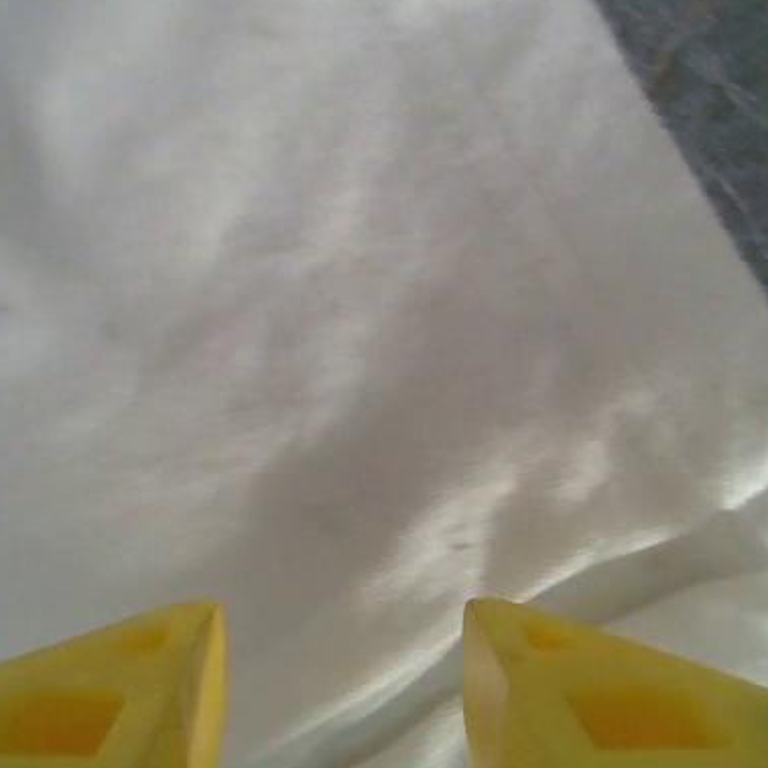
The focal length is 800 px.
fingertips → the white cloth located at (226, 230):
55 mm.
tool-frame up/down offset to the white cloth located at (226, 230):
38 mm up.
